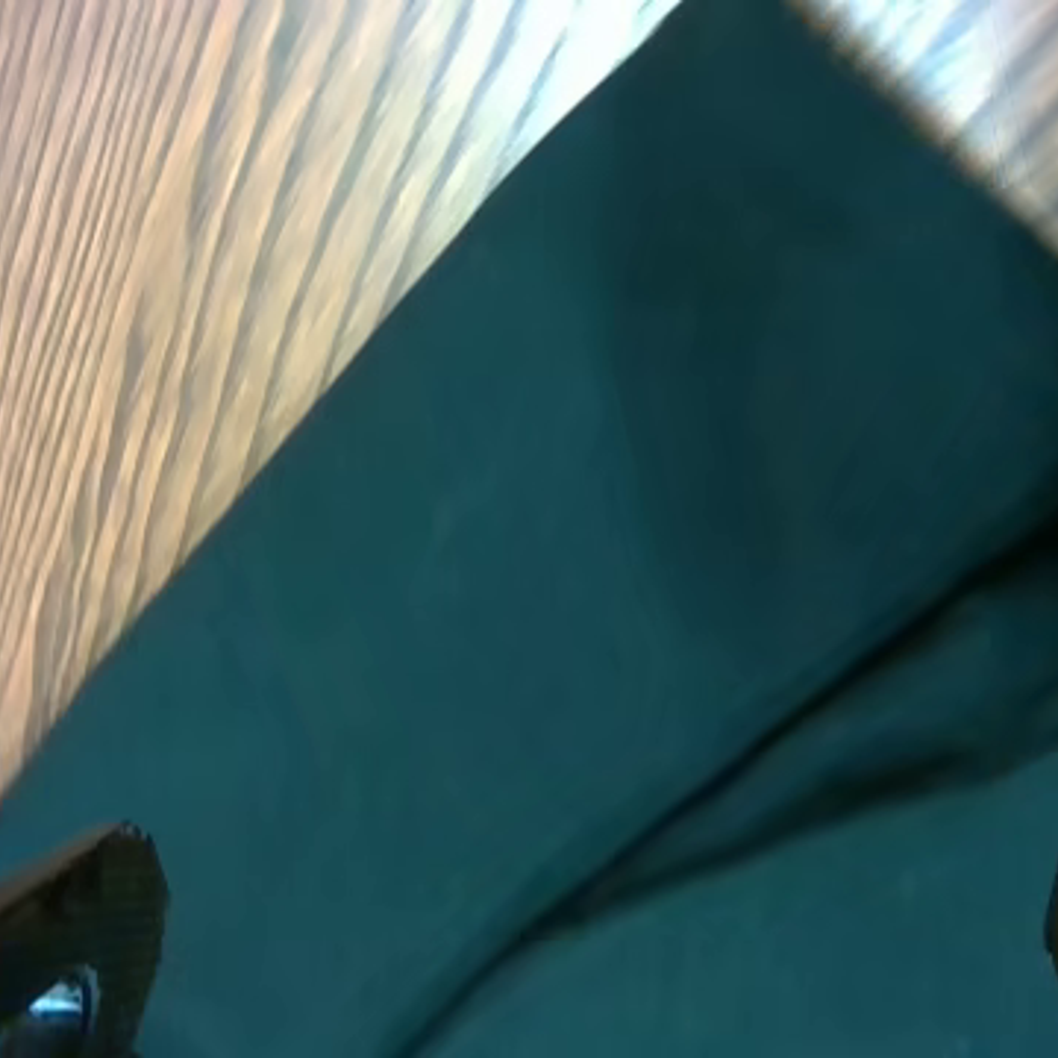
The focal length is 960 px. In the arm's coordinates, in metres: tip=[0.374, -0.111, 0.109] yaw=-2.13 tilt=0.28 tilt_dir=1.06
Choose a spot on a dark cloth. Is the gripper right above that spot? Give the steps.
Dark cloth: at (753, 586)
Spot straight below the gripper: (768, 464)
Gap right in the picture ≈ 0.000 m
Gap up in the picture ≈ -0.028 m
Picture right, in the arm's axes = (cos(yaw), sin(yaw)) = (cos(-2.13), sin(-2.13)) = (-0.531, -0.848)
Picture up, in the arm's axes = (-sin(yaw), cos(yaw)) = (0.848, -0.531)
Move = gap right · picture right + gap up · picture up = 0.000 · (-0.531, -0.848) + (-0.028) · (0.848, -0.531) = (-0.024, 0.015) m
New position = tip + move = (0.374, -0.111) + (-0.024, 0.015) = (0.350, -0.096) m
Distance to move = √((-0.024)² + 0.015²) = 0.028 m
Lined up (within 0.02 m)? 0.028 ≥ 0.02, so no
